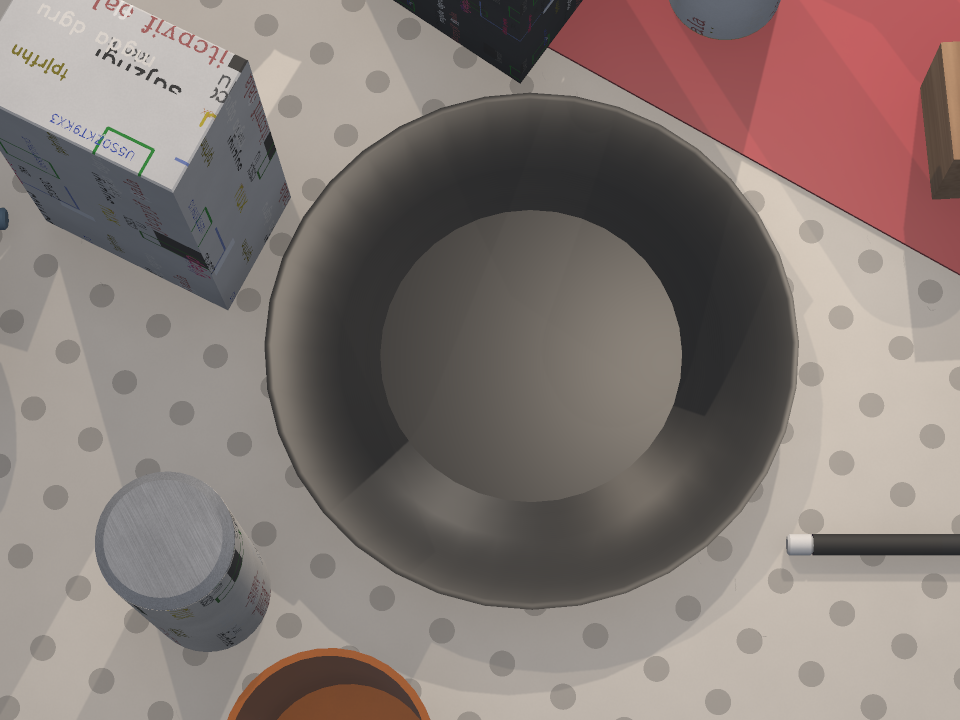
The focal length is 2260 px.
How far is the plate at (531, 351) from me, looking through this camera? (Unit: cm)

100.1

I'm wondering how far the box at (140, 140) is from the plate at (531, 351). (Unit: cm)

22.3

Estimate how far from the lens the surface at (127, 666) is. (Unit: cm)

97.4

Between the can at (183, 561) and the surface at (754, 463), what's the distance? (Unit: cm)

26.1

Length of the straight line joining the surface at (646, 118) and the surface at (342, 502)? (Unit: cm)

22.6

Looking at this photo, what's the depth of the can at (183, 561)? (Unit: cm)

84.9

